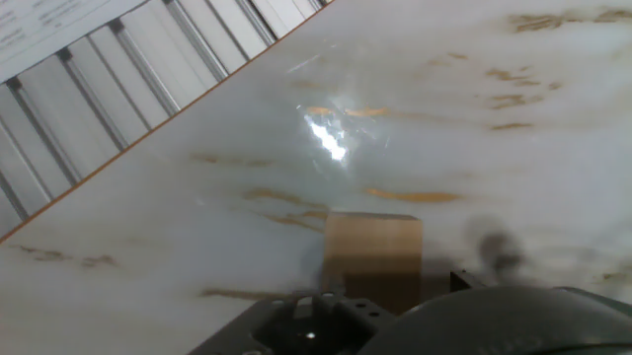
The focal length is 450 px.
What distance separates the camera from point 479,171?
0.323 metres

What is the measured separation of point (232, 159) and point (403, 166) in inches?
4.96

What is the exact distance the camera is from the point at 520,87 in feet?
1.062

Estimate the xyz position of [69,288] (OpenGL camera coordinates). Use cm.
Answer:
(-18.6, -8.1, -33.1)

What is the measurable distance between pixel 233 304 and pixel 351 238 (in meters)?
0.116

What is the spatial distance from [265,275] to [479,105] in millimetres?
199

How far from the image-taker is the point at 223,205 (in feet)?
1.082

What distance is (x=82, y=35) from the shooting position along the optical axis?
0.342 m

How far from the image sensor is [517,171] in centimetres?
32.2

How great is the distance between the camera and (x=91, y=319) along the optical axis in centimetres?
32.9

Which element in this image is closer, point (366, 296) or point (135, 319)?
point (366, 296)

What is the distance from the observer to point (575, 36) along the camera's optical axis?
1.060 ft

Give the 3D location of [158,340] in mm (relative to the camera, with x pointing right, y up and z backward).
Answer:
(-119, -117, -326)

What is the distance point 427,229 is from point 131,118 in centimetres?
23.5

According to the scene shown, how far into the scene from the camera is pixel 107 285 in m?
0.330

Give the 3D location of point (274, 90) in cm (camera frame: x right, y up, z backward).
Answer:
(-3.6, 6.6, -33.2)

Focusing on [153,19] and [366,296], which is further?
[153,19]

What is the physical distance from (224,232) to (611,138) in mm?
287

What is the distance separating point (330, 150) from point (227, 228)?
9.5 centimetres

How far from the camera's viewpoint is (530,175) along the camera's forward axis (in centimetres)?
32.1
